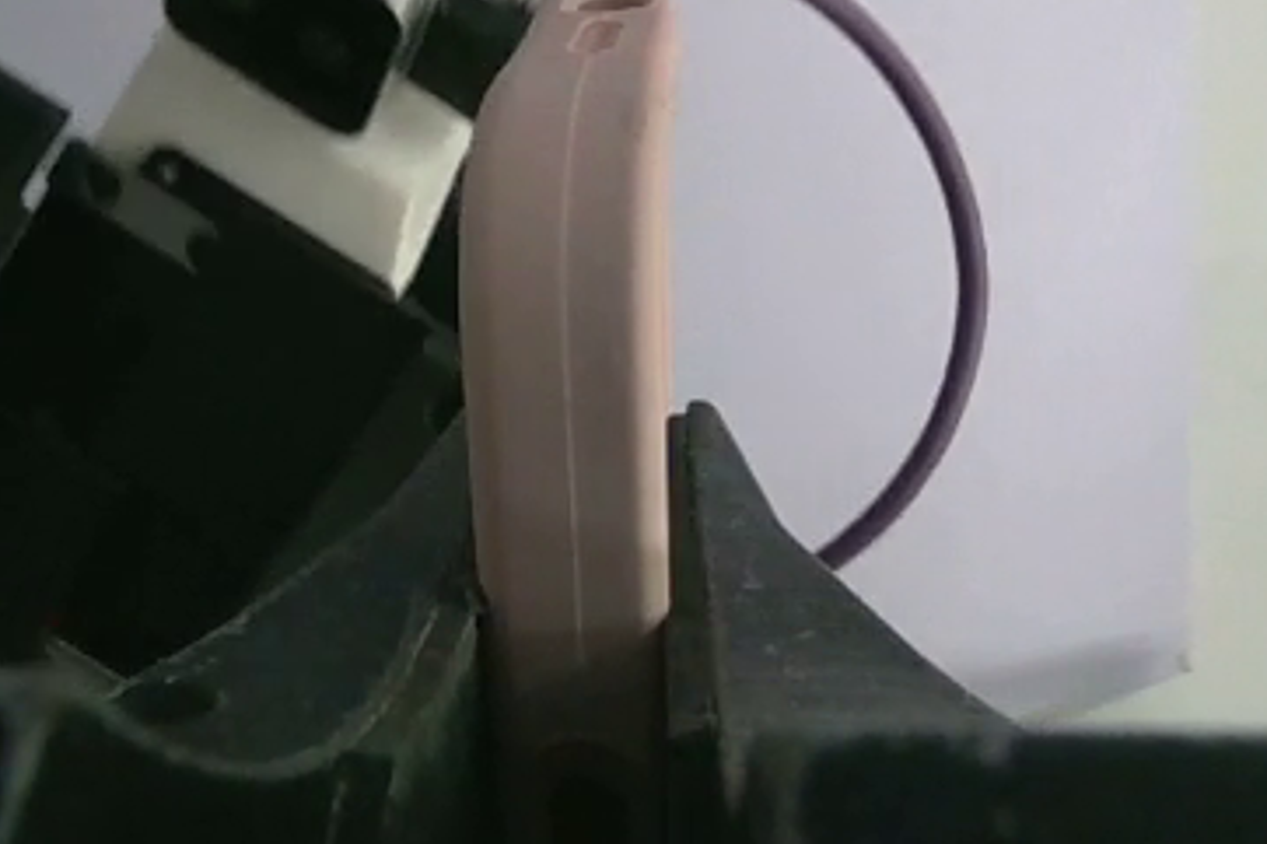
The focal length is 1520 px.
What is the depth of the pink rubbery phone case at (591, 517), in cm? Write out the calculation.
Physical size ≈ 1.2 cm
Edges: (475, 517), (667, 518)
Apparent size = sqrt((667 - 475)^2 + (518 - 517)^2) = 192 px
Distance from the camera = focal length * physical size / apparent size = 1520 * 1.2 / 192 = 9.5 cm
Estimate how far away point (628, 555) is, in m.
0.092
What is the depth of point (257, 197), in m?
0.260
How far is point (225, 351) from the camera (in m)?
0.253
